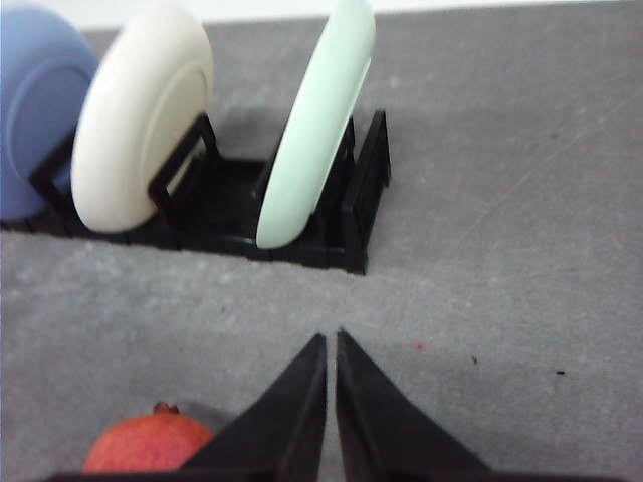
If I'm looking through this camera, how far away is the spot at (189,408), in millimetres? 321mm
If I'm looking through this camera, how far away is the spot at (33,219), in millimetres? 454mm
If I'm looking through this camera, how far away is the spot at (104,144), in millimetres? 304mm
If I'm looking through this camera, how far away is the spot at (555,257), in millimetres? 352mm
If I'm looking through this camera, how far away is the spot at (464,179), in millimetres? 423mm
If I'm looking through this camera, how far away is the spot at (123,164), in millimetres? 321mm
